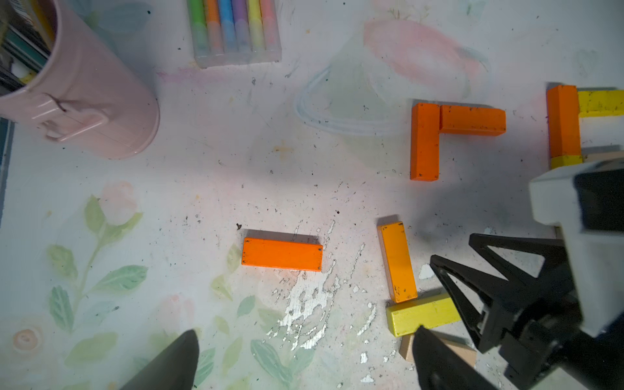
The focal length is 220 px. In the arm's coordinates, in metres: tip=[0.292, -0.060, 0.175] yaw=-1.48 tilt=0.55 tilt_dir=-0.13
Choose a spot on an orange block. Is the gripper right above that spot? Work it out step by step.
Orange block: pixel (269, 253)
Where the gripper would land: (287, 266)
Error right in the picture ≈ -0.019 m
Error up in the picture ≈ 0.013 m
Picture right, in the arm's axes = (cos(yaw), sin(yaw)) = (cos(-1.48), sin(-1.48)) = (0.091, -0.996)
Picture up, in the arm's axes = (-sin(yaw), cos(yaw)) = (0.996, 0.091)
Move = error right × picture right + error up × picture up = -0.019 × (0.091, -0.996) + 0.013 × (0.996, 0.091) = (0.011, 0.020) m
Target = tip + move = (0.292, -0.060) + (0.011, 0.020) = (0.303, -0.040) m
Length of the move = √(0.011² + 0.020²) = 0.023 m
Lined up (within 0.02 m)? 0.023 ≥ 0.02, so no
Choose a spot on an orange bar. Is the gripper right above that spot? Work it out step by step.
Orange bar: pixel (425, 111)
Where the gripper would land: (287, 266)
Error right in the picture ≈ 0.171 m
Error up in the picture ≈ 0.173 m
Picture right, in the arm's axes = (cos(yaw), sin(yaw)) = (cos(-1.48), sin(-1.48)) = (0.091, -0.996)
Picture up, in the arm's axes = (-sin(yaw), cos(yaw)) = (0.996, 0.091)
Move = error right × picture right + error up × picture up = 0.171 × (0.091, -0.996) + 0.173 × (0.996, 0.091) = (0.188, -0.155) m
Target = tip + move = (0.292, -0.060) + (0.188, -0.155) = (0.480, -0.215) m
Length of the move = √(0.188² + (-0.155)²) = 0.244 m
Lined up (within 0.02 m)? 0.244 ≥ 0.02, so no
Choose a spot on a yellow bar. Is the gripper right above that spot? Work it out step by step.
Yellow bar: pixel (432, 312)
Where the gripper would land: (287, 266)
Error right in the picture ≈ 0.173 m
Error up in the picture ≈ -0.055 m
Picture right, in the arm's axes = (cos(yaw), sin(yaw)) = (cos(-1.48), sin(-1.48)) = (0.091, -0.996)
Picture up, in the arm's axes = (-sin(yaw), cos(yaw)) = (0.996, 0.091)
Move = error right × picture right + error up × picture up = 0.173 × (0.091, -0.996) + (-0.055) × (0.996, 0.091) = (-0.039, -0.177) m
Target = tip + move = (0.292, -0.060) + (-0.039, -0.177) = (0.253, -0.237) m
Length of the move = √((-0.039)² + (-0.177)²) = 0.181 m
Lined up (within 0.02 m)? 0.181 ≥ 0.02, so no
